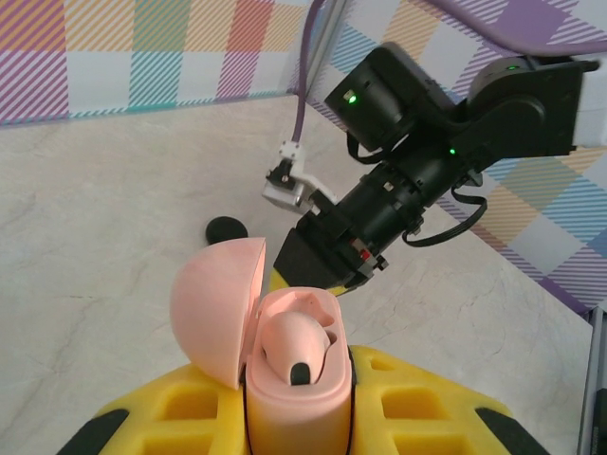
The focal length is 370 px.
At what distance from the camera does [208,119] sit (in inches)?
24.36

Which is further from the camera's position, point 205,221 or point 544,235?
point 544,235

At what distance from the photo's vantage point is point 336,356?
0.069 metres

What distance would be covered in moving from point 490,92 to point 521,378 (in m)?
0.381

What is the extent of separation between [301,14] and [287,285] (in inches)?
25.02

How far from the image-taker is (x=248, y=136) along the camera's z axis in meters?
0.630

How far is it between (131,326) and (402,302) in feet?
1.047

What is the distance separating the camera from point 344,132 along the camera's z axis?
777 millimetres

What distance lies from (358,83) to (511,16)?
1.664ft

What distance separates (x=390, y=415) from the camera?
66mm

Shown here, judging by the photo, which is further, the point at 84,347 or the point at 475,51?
the point at 475,51

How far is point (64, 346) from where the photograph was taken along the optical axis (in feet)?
0.976

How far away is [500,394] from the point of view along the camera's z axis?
1.402 feet

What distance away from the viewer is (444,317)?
1.599 feet

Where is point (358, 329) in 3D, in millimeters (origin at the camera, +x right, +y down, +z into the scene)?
(68, 114, 420)

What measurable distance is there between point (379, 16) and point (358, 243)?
641mm

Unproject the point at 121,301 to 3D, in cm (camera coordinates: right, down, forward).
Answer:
(-16.2, 6.8, 34.1)

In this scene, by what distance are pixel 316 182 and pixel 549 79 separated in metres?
0.180

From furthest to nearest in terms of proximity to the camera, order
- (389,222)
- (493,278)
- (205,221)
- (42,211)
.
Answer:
(493,278) → (205,221) → (42,211) → (389,222)

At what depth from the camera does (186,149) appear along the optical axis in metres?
0.541

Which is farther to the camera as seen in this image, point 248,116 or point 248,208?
point 248,116

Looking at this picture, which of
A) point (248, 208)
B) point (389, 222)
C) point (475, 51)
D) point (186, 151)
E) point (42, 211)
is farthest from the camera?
point (475, 51)

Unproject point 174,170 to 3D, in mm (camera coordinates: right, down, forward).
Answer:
(-166, -78, 498)
